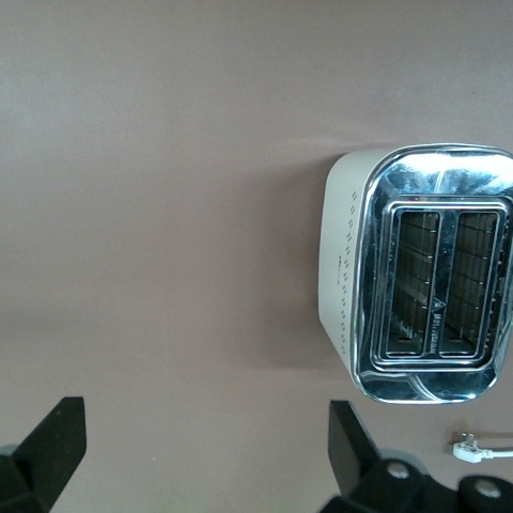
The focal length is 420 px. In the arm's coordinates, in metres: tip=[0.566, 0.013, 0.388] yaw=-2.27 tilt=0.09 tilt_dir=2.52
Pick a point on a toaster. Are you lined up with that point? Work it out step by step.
Toaster: pixel (423, 227)
Where the gripper would land: (224, 243)
Error right in the picture ≈ 0.188 m
Error up in the picture ≈ 0.041 m
Picture right, in the arm's axes = (cos(yaw), sin(yaw)) = (cos(-2.27), sin(-2.27)) = (-0.644, -0.765)
Picture up, in the arm's axes = (-sin(yaw), cos(yaw)) = (0.765, -0.644)
Move = error right × picture right + error up × picture up = 0.188 × (-0.644, -0.765) + 0.041 × (0.765, -0.644) = (-0.090, -0.170) m
Target = tip + move = (0.566, 0.013) + (-0.090, -0.170) = (0.476, -0.157) m
Distance to move = √((-0.090)² + (-0.170)²) = 0.192 m
Lined up (within 0.02 m)? 0.192 ≥ 0.02, so no
